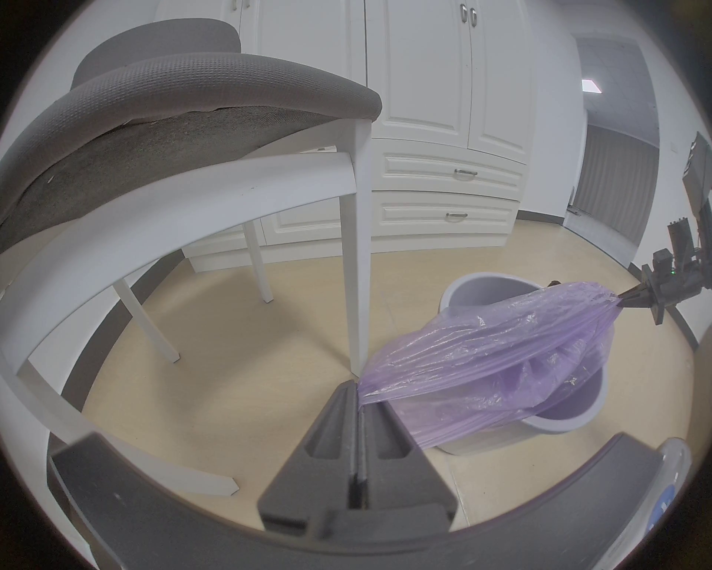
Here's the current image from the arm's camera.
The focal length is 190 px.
**what depth is the point at column 241, row 177 at
(in millimeters) No need to be exact.**
It's roughly 94 millimeters from the lens.

**what depth is the point at column 204, row 422 at
(in millimeters) No need to be exact.**
It's roughly 272 millimeters from the lens.

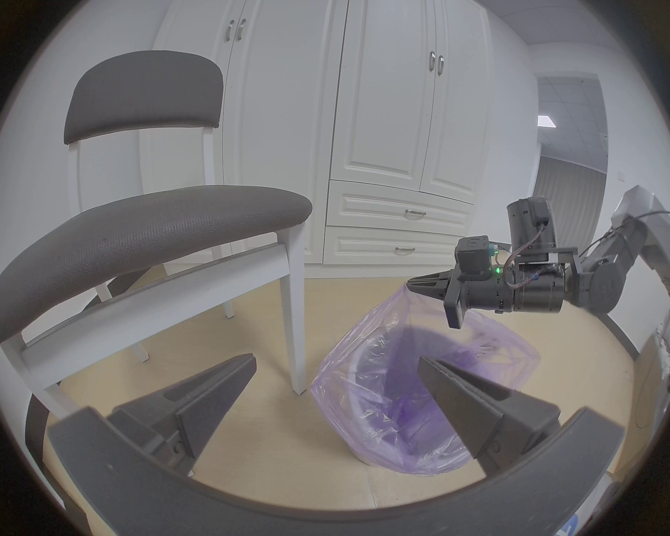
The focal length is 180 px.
**what depth is the point at column 243, row 158 at
(in millimeters) No need to be exact.**
It's roughly 546 millimeters from the lens.

**what depth is the point at column 295, row 157 at
(in millimeters) No need to be exact.**
It's roughly 580 millimeters from the lens.

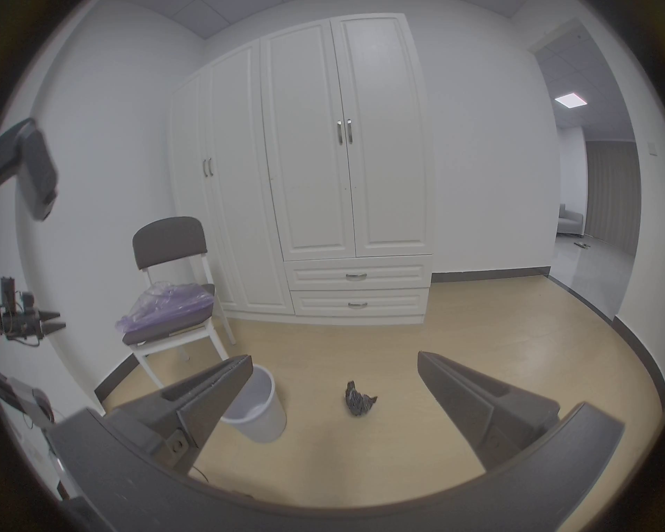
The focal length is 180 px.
**what depth is the point at column 230, row 344 at
(in millimeters) No need to be exact.**
It's roughly 999 millimeters from the lens.

**what depth is the point at column 496, row 221 at
(in millimeters) No need to be exact.**
It's roughly 1158 millimeters from the lens.

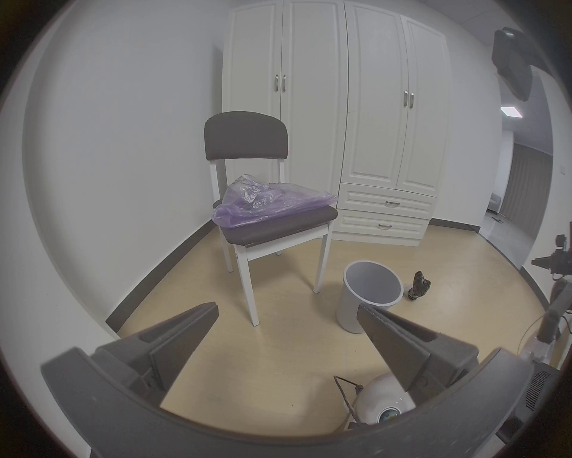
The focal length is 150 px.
**what depth is the point at column 224, row 353 at
(in millimeters) No need to be exact.**
It's roughly 457 millimeters from the lens.

**what depth is the point at column 421, row 212 at
(in millimeters) No need to be exact.**
It's roughly 923 millimeters from the lens.

